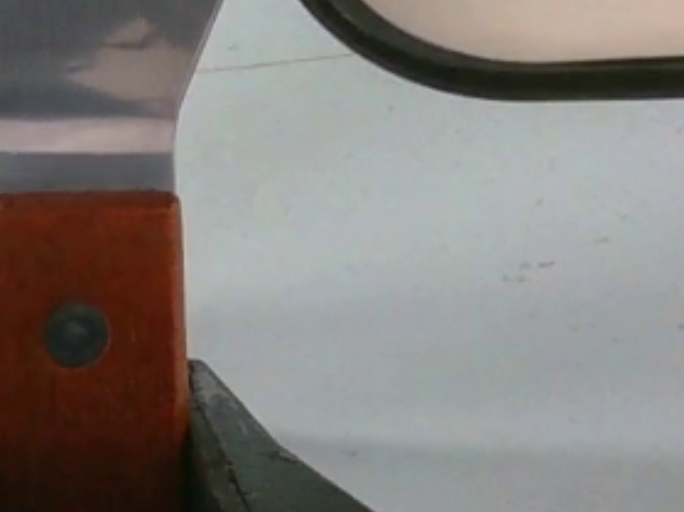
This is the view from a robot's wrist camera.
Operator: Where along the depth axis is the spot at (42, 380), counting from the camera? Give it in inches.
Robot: 4.2 inches.
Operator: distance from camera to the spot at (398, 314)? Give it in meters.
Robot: I'd say 0.291 meters.
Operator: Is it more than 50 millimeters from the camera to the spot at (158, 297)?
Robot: yes
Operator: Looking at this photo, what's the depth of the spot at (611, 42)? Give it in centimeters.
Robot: 21.7 centimeters, roughly.
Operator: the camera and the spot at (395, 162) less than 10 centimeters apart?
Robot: no
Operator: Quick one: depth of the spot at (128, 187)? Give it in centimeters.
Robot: About 11.6 centimeters from the camera.
